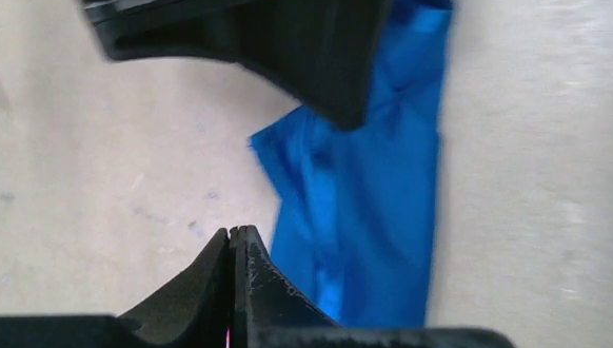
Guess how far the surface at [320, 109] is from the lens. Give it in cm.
18.7
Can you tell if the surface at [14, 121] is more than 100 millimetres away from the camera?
yes
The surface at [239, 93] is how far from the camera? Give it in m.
0.228
